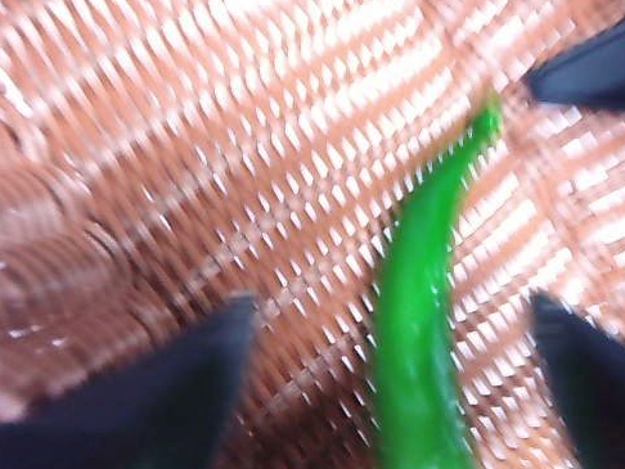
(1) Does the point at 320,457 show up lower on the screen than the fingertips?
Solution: Yes
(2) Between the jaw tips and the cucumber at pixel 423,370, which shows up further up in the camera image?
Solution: The jaw tips
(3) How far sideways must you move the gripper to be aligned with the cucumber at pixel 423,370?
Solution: Right: 0.8 cm
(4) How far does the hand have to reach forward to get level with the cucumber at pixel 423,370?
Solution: ~0.9 cm
